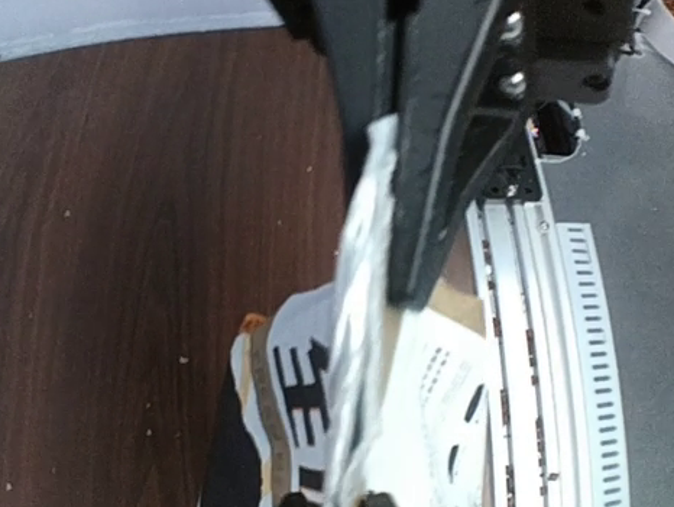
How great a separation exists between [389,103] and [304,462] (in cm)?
13.8

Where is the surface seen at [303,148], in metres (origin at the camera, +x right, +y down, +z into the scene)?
(-0.033, -0.101, 0.463)

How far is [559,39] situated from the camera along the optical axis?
115mm

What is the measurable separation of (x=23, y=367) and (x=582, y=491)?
499 millimetres

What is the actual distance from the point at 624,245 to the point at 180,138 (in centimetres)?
45.8

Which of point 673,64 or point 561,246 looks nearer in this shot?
point 561,246

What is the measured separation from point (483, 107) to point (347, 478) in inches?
3.60

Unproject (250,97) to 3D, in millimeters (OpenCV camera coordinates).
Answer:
(-90, -163, 488)

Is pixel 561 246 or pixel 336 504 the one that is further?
pixel 561 246

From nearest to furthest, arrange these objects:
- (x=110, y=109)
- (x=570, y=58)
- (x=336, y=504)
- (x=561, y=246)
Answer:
(x=336, y=504) < (x=570, y=58) < (x=561, y=246) < (x=110, y=109)

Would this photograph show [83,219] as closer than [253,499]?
No

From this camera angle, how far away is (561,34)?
0.113 metres

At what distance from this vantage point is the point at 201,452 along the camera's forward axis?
1.150ft

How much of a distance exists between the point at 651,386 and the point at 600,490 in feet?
0.355

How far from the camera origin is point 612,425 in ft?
1.181

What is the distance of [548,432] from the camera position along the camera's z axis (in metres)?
0.359

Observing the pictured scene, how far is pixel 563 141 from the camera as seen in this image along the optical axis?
0.472 m

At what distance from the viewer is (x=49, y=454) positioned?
1.120ft

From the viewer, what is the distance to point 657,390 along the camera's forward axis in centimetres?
37.1

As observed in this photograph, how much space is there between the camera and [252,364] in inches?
7.99

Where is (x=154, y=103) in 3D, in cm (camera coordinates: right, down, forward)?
(-19.7, -16.2, 48.5)

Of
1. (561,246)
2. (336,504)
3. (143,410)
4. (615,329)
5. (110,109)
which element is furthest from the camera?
(110,109)

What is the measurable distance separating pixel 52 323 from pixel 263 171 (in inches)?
9.58
